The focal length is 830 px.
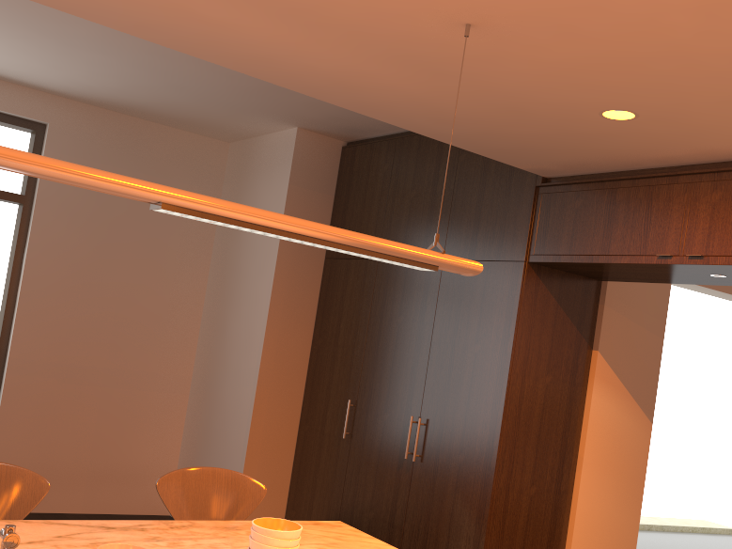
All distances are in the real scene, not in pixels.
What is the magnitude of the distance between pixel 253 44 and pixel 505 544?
290 centimetres

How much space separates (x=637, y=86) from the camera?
290cm

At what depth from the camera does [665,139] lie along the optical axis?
11.4 feet

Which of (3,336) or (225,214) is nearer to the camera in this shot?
(225,214)

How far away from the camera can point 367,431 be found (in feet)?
17.3

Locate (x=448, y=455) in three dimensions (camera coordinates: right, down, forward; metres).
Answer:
(0.46, 1.01, 4.66)

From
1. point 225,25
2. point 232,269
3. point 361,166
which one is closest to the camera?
point 225,25

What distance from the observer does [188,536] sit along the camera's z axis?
8.28ft

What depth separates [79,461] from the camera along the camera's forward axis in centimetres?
607

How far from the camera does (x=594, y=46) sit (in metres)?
2.61

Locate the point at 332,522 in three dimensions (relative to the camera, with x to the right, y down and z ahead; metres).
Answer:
(-0.12, 0.91, 3.04)

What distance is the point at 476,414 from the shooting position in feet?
14.9

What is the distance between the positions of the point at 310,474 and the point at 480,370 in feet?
5.68

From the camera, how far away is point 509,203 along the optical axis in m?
4.62

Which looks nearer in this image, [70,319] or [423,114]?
[423,114]

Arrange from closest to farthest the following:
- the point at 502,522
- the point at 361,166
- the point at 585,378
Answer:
the point at 502,522 → the point at 585,378 → the point at 361,166

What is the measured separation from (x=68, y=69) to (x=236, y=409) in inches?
100

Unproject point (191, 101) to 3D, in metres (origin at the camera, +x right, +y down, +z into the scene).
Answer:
(-1.18, -1.16, 5.59)

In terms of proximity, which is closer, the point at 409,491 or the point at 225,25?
the point at 225,25

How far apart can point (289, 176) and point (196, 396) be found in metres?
1.91

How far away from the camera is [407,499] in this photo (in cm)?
487

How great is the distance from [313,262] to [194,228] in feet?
3.86

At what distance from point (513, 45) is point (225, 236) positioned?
4.13 meters
